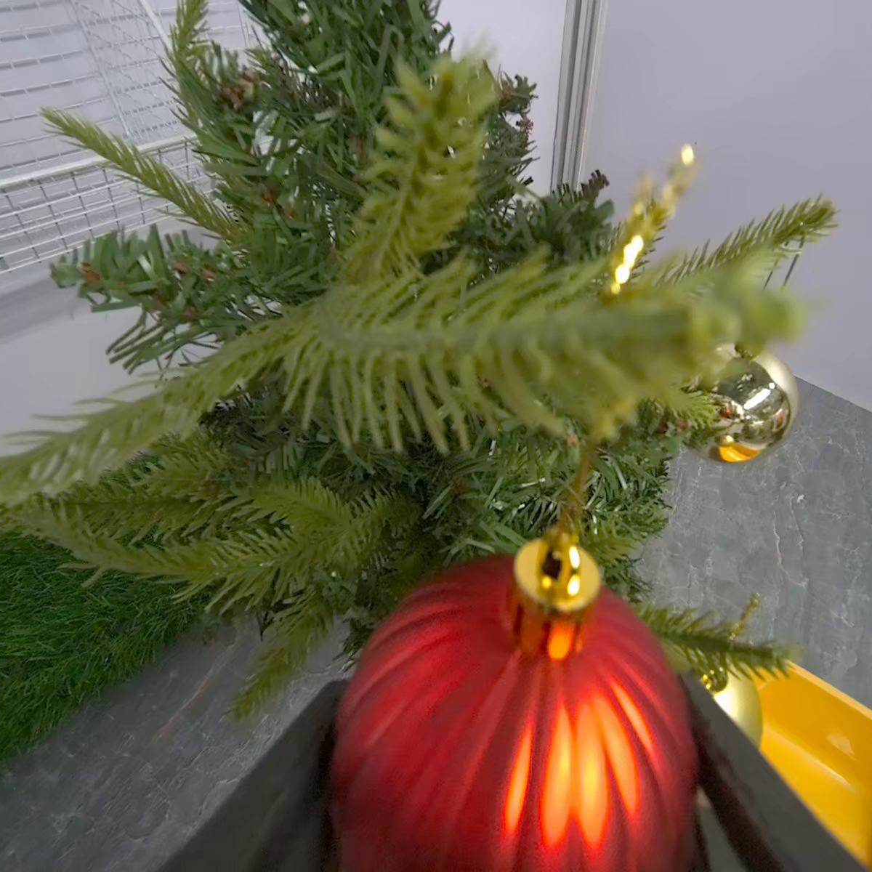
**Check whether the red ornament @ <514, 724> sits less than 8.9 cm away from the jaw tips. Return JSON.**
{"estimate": true}

